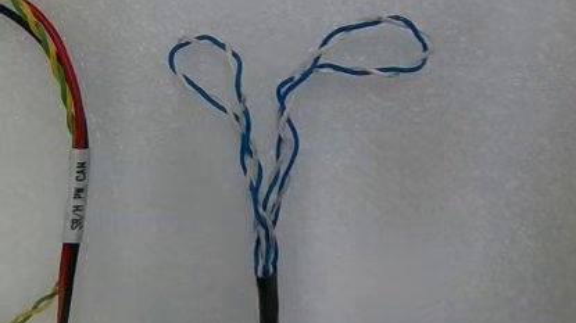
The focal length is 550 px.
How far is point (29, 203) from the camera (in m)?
0.139
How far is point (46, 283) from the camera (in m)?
0.142
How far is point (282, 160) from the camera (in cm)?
13.7
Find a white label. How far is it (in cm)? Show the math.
Pixel: (79, 164)
Edge pixels: (73, 243), (81, 150)
Size in the image = sqrt((81 - 73)^2 + (243 - 150)^2) = 93 px
Actual size ≈ 2.4 cm
Depth = focal length * actual size / size in the image = 550 * 2.4 / 93 = 14.2 cm
